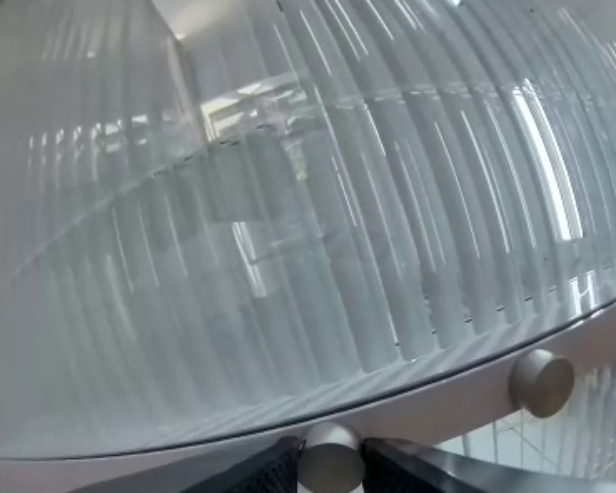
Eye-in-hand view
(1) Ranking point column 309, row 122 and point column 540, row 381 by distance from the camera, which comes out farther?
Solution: Point column 309, row 122.
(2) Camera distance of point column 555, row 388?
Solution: Roughly 2.6 in.
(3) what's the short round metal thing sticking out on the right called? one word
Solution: knob
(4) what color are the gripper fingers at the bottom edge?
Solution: black
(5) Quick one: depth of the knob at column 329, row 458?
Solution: Roughly 2.9 in.
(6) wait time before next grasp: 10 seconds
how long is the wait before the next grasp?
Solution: 10 seconds
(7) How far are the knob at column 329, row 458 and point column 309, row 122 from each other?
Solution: Roughly 5.9 in.
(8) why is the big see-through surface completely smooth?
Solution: it isn't, it's ribbed
